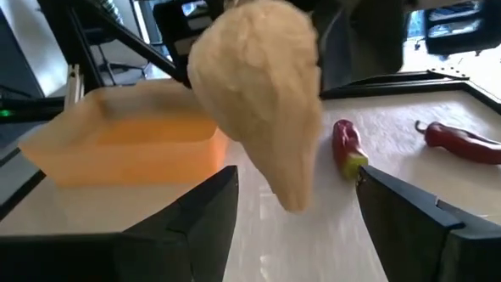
(1) If the whitish garlic bulb @ (255,70) were put where the red chili @ (475,149) is and the red chili @ (475,149) where the whitish garlic bulb @ (255,70) is, would the red chili @ (475,149) be moving toward the camera?
Solution: Yes.
(2) Suppose someone insists the whitish garlic bulb @ (255,70) is not closer to the camera than the red chili @ (475,149). Are they right or wrong?
Solution: Wrong.
(3) Viewed upside down, would the red chili @ (475,149) look lower in the photo than the whitish garlic bulb @ (255,70)?
Solution: No.
(4) Which side should I shove the red chili @ (475,149) from, left or right, so it slides out of the frame across the more distant side edge?
Solution: Right.
(5) Which would a vertical shutter slit moving right-to-left across the frame expose first, the whitish garlic bulb @ (255,70) or the red chili @ (475,149)?
Solution: The red chili.
(6) Which of the whitish garlic bulb @ (255,70) or the red chili @ (475,149) sits with a smaller gap to the image's upper border?
Solution: The whitish garlic bulb.
